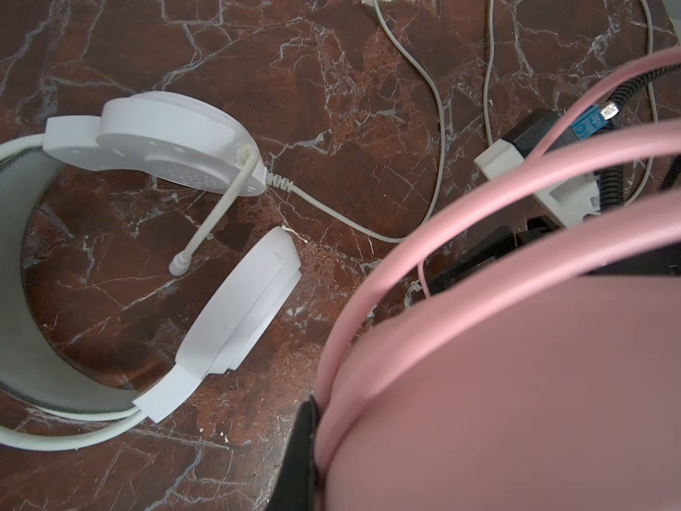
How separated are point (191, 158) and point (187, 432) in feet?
0.62

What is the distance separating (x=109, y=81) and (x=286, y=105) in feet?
0.47

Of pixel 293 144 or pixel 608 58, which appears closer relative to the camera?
pixel 293 144

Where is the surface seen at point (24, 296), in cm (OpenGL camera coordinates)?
(-22.4, -2.7, -18.6)

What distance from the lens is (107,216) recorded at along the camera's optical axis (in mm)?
209

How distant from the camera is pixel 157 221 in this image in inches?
8.62

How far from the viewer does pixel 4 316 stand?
0.551 ft

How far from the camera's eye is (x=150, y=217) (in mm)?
218

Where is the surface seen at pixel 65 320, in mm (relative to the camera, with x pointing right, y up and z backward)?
(-202, -44, -195)

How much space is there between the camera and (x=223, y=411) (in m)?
0.22

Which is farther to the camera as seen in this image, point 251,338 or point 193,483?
point 193,483

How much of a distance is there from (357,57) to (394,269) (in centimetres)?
28.4

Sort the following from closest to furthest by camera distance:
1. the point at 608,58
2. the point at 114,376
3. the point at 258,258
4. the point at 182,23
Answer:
the point at 258,258
the point at 114,376
the point at 182,23
the point at 608,58

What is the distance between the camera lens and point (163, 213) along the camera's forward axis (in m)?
0.22

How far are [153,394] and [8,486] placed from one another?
13.5 centimetres

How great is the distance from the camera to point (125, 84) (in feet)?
0.73

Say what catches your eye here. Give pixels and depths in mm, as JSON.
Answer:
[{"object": "white headphones", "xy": [194, 145], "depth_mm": 141}]

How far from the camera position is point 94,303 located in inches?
7.92
